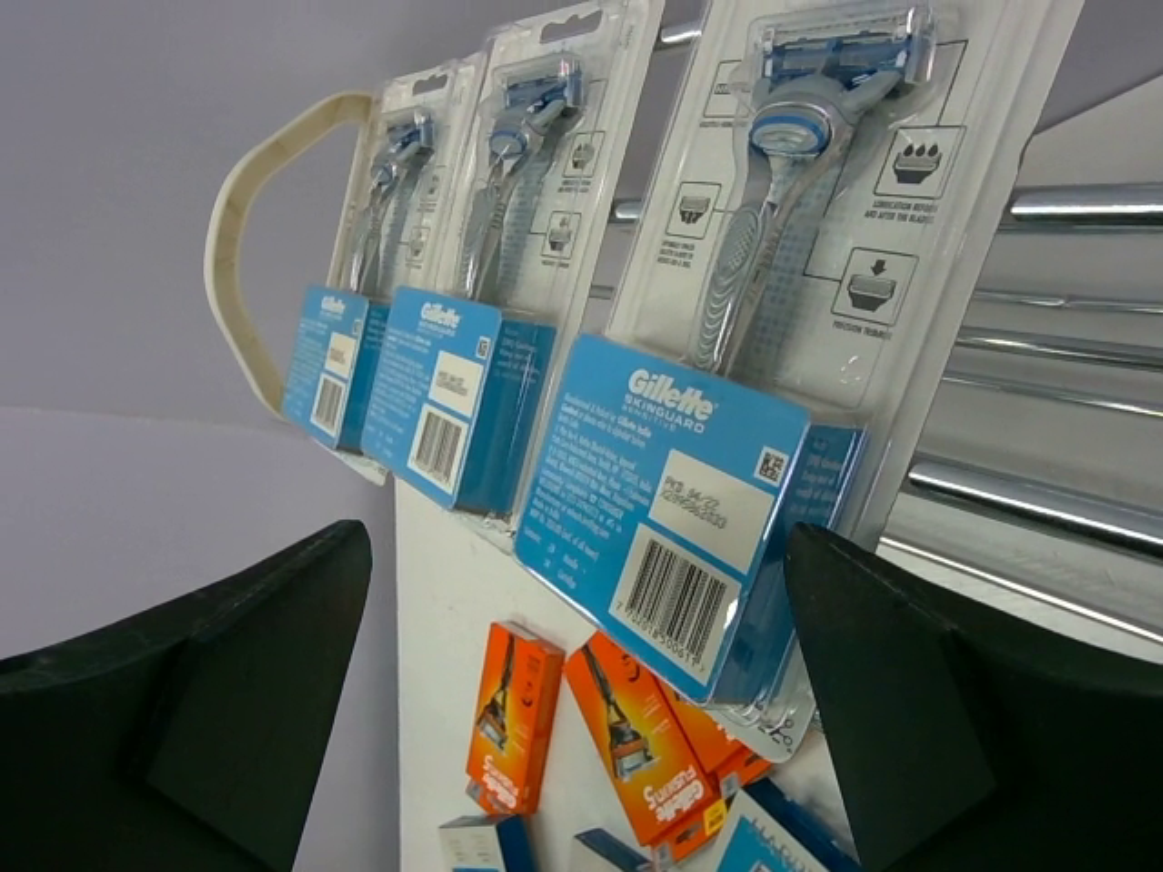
need distance the blue pack at x=676, y=476 to the orange box at x=522, y=663
(Unit: m)
=> 0.629 m
How far does the camera sit from the orange box at x=522, y=663 in m?
=> 0.751 m
What does the orange box at x=522, y=663 measure lengthwise in m?
=> 0.195 m
